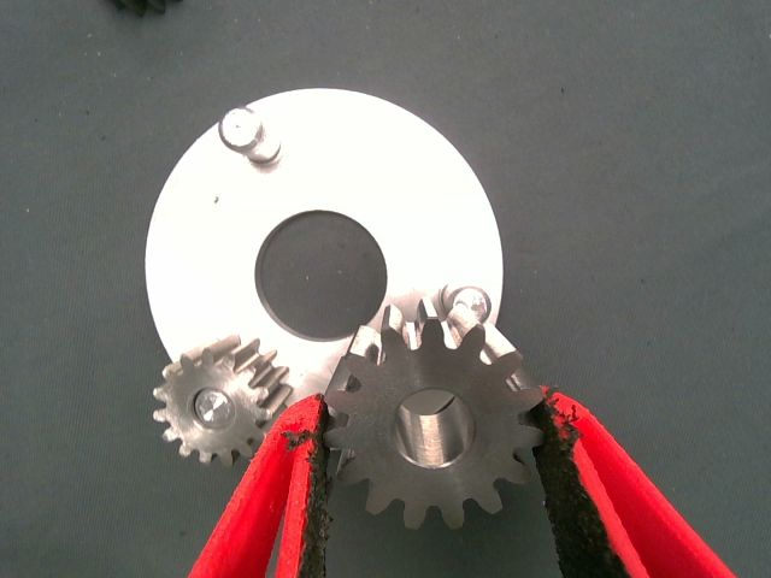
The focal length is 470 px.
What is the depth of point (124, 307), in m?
0.19
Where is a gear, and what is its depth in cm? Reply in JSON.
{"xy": [223, 391], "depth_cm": 15.4}
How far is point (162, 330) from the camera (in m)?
0.18
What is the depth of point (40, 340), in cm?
19.2
